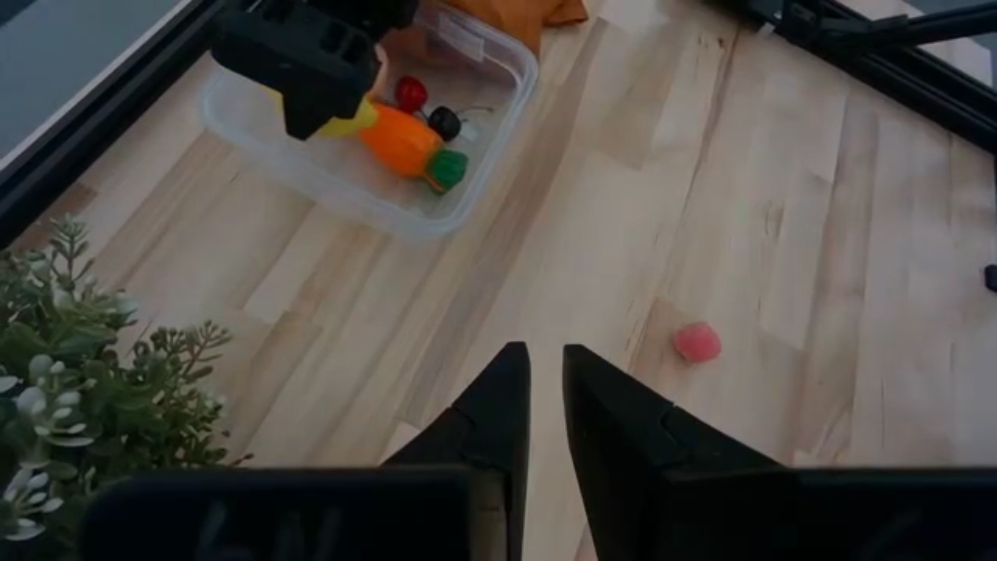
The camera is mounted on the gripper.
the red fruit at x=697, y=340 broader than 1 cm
Yes.
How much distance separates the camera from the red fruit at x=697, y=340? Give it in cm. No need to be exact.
37 cm.
